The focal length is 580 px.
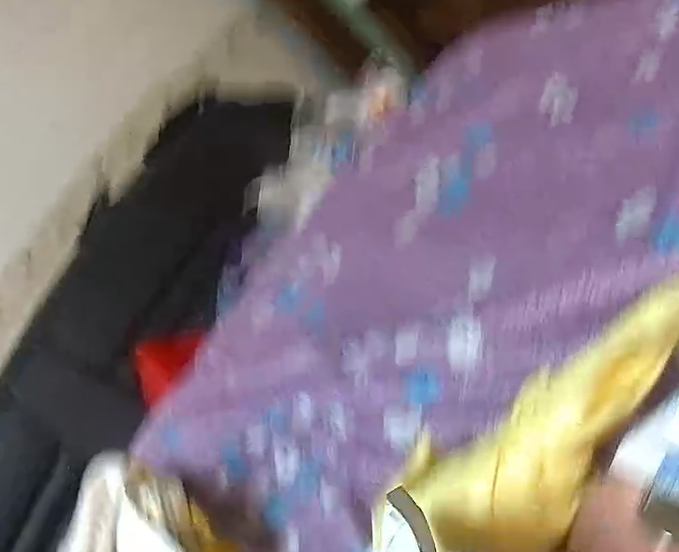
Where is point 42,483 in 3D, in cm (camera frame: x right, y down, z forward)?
(-67.1, 41.2, 110.6)

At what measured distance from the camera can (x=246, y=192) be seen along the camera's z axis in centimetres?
136.4

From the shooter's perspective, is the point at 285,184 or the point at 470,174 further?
the point at 285,184

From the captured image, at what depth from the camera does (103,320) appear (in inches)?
48.31

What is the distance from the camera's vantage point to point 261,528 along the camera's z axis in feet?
0.964

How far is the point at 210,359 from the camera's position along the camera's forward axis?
0.485 meters

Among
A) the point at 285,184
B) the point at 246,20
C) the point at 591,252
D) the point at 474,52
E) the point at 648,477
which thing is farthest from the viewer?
the point at 246,20

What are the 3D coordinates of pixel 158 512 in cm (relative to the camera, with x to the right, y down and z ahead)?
(-10.5, 12.7, 29.6)

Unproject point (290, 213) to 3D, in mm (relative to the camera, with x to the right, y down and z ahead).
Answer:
(-95, -123, 1118)

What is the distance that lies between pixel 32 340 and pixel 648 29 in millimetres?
1252

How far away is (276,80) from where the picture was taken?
1713 millimetres

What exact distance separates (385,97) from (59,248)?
0.870 m

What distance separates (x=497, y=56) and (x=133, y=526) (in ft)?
1.731

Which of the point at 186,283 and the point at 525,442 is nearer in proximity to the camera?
the point at 525,442

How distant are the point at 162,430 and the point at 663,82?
458 mm

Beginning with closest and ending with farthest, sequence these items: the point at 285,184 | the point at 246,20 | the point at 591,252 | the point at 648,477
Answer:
the point at 648,477 < the point at 591,252 < the point at 285,184 < the point at 246,20

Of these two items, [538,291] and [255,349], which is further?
[255,349]

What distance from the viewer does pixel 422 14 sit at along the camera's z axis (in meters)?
1.221

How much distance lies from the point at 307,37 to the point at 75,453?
1.203m

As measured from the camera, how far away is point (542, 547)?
15.6 centimetres

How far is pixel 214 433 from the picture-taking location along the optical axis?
1.253 feet

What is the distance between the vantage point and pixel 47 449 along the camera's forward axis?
1.118 metres

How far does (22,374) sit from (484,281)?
115.1 centimetres
